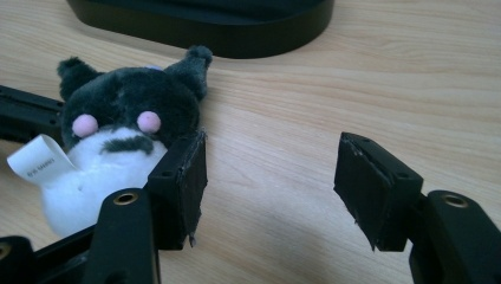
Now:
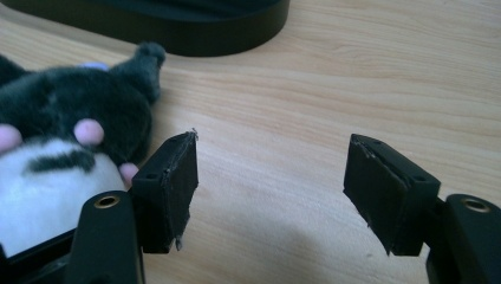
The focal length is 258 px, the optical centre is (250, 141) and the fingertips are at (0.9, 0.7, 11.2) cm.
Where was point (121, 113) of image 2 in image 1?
[174, 106]
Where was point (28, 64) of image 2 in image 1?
[101, 69]
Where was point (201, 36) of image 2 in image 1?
[248, 38]
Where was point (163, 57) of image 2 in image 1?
[210, 58]
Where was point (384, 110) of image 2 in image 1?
[437, 106]
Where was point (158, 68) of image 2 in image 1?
[206, 68]
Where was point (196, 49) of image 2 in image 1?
[243, 51]
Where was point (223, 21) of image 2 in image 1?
[269, 24]
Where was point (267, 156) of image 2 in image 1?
[312, 151]
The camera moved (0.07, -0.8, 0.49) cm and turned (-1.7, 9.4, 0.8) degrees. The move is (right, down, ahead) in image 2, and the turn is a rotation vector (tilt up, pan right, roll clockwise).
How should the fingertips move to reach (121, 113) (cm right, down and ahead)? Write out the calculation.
In image 1: (174, 106)
Lens distortion: small
With the camera's turn undone = (174, 106) rotated by (1.7, -9.4, -0.8) degrees = (124, 97)
Disparity in y = 97 - 113 = -16 px
Pixels from centre = 97 - 141 = -44 px
Depth = (focal length * move down - pixels from centre * move ahead) / disparity = (258 * (-0.8) - (-44) * 0.49) / (-16) = (-206.4 - (-21.56)) / (-16) = -184.84 / (-16) = 11.6 cm
Right of the camera = (x - centre x) * depth / focal length = (121 - 250) * 11.6 / 258 = -5.8 cm
Down from the camera = (y - centre y) * depth / focal length = (113 - 141) * 11.6 / 258 = -1.3 cm
From the fingertips = (right, down, depth) - fingertips = (-5.8, -1.3, 11.6) - (0.9, 0.7, 11.2) = (-6.7, -2.0, 0.4) cm
Between the fingers? no
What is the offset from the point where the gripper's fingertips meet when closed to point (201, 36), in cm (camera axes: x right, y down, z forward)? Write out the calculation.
In image 1: (248, 38)
Lens distortion: small
With the camera's turn undone = (248, 38) rotated by (1.7, -9.4, -0.8) degrees = (203, 28)
Disparity in y = 28 - 36 = -8 px, too small to triangulate
Depth by eye ~ 18.3 cm
Right of the camera = (x - centre x) * depth / focal length = (201 - 250) * 18.3 / 258 = -3.5 cm
Down from the camera = (y - centre y) * depth / focal length = (36 - 141) * 18.3 / 258 = -7.4 cm
From the fingertips = (right, down, depth) - fingertips = (-3.5, -7.4, 18.3) - (0.9, 0.7, 11.2) = (-4.4, -8.1, 7.1) cm
Between the fingers? no
